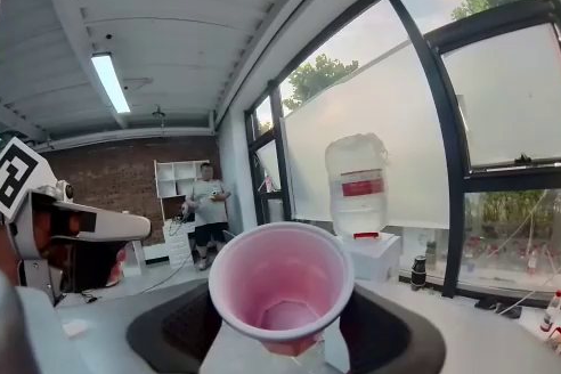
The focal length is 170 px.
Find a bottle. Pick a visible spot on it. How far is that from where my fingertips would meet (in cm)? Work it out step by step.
Where the fingertips would meet: at (268, 274), depth ≈ 10.7 cm
Bottle: at (354, 159), depth ≈ 65.3 cm
Forward = object depth - fingertip depth = 65.3 - 10.7 = 54.6 cm
Right of the fingertips ≈ 31.1 cm
Down from the fingertips ≈ -19.4 cm
Distance = √(forward² + right² + down²) = √(54.6² + 31.1² + (-19.4)²) = 65.8 cm
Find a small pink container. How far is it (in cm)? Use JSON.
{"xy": [281, 281], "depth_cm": 11.6}
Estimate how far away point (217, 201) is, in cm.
250.8
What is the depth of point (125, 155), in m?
2.723
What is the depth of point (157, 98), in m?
2.303
